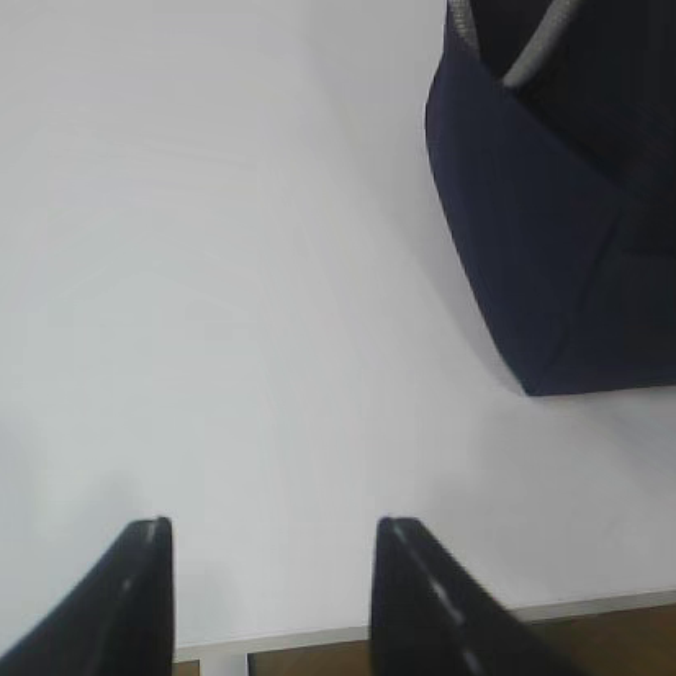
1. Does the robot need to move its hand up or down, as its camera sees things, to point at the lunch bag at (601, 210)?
up
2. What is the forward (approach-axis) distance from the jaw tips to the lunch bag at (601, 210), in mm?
177
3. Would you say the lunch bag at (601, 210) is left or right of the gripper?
right
